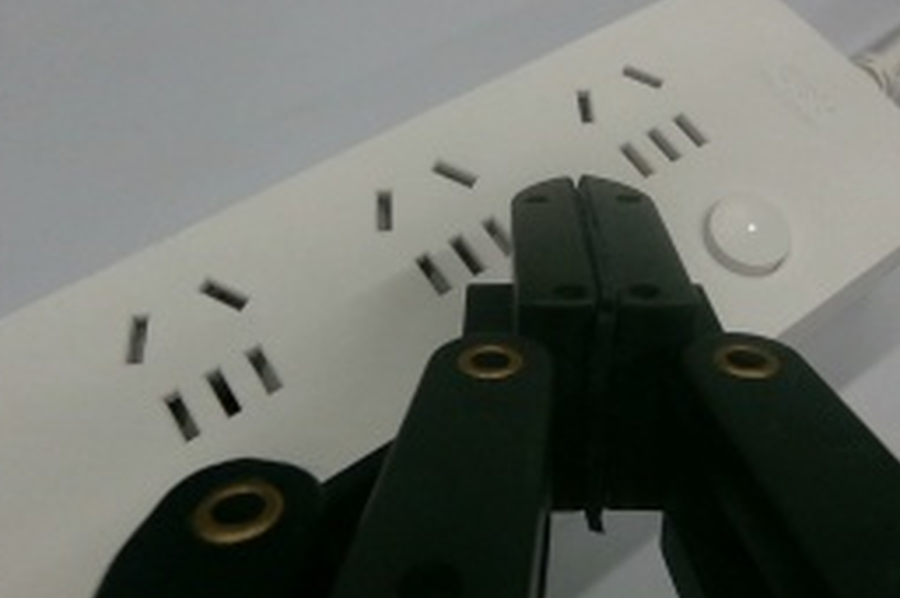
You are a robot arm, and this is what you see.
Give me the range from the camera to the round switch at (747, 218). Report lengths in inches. The round switch at (747, 218) sits about 5.2 inches away.
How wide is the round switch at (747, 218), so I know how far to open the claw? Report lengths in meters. Around 0.014 meters across.
